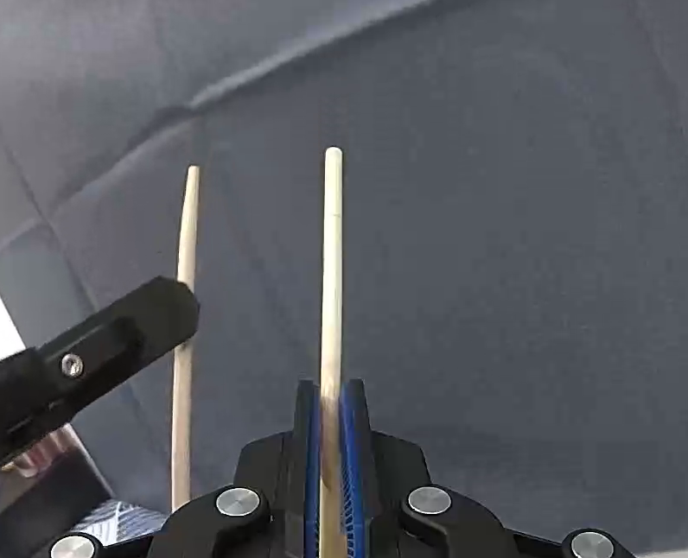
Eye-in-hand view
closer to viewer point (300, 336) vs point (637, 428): point (637, 428)
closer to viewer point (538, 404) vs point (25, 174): point (538, 404)
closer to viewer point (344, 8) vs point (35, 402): point (35, 402)
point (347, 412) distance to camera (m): 0.112
